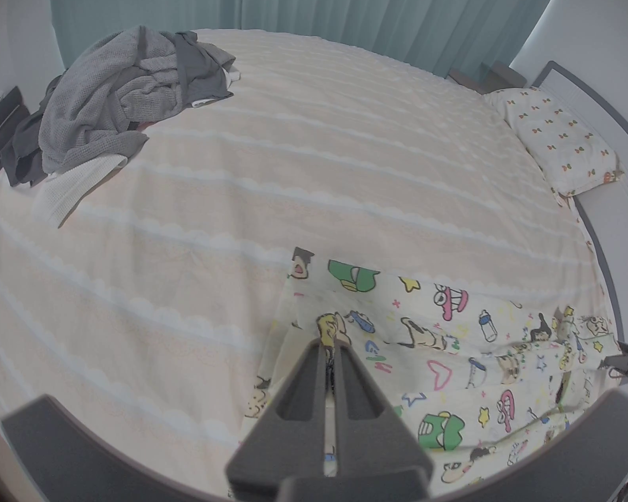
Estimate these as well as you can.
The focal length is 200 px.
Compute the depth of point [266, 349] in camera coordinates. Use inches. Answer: 5.8 in from the camera.
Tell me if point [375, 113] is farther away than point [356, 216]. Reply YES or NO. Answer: YES
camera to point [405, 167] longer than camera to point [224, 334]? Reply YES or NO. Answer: YES
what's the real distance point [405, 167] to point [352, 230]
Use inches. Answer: Somewhere around 6.0 in.
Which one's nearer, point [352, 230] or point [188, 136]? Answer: I'd say point [352, 230].
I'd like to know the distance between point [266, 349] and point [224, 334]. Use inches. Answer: Roughly 1.4 in in a straight line.
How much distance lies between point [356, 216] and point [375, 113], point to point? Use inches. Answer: I get 10.5 in.
